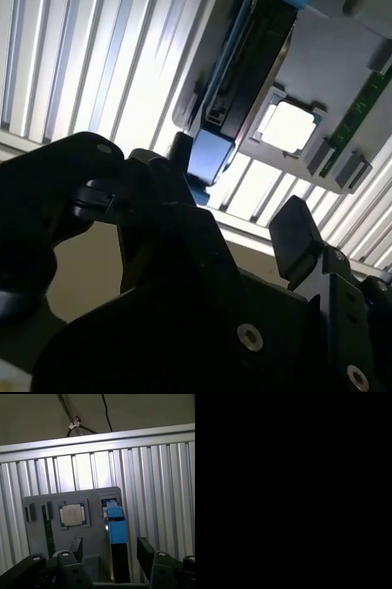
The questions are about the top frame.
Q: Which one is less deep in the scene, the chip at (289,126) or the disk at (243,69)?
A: The disk
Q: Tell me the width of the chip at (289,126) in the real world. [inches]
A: Approximately 1.9 in
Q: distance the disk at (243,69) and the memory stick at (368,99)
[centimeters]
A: Approximately 17.8 cm
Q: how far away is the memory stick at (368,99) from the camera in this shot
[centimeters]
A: Approximately 28.6 cm
